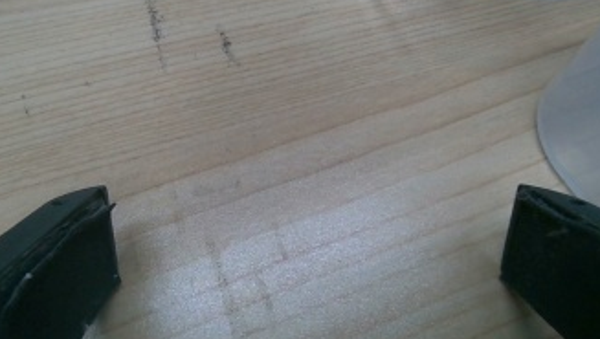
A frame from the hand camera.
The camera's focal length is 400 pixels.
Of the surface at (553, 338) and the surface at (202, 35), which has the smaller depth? the surface at (553, 338)
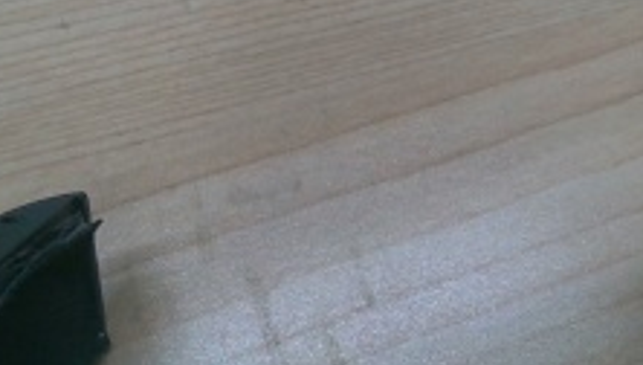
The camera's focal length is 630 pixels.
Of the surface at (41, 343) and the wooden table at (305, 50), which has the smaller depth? the surface at (41, 343)
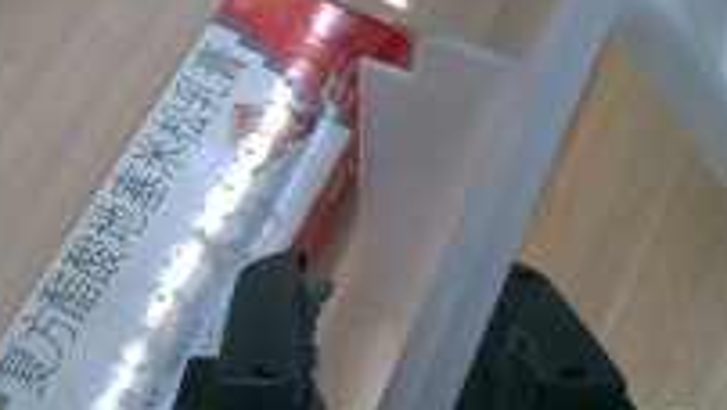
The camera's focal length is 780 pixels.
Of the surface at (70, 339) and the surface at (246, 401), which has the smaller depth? the surface at (246, 401)
